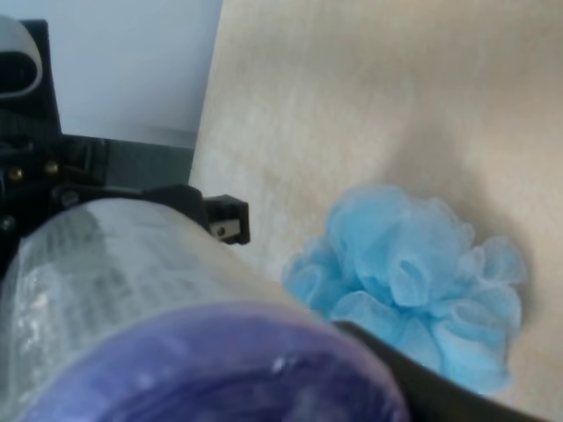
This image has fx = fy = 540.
farther object (the spot at pixel x=493, y=37 | the spot at pixel x=267, y=254): The spot at pixel x=267, y=254
depth at the spot at pixel x=499, y=106: 14.1 inches
line length the spot at pixel x=537, y=243 to the spot at pixel x=370, y=267: 4.4 inches
camera depth of the spot at pixel x=395, y=83: 18.3 inches
nearest to cam (the spot at pixel x=273, y=210|the spot at pixel x=370, y=267): The spot at pixel x=370, y=267
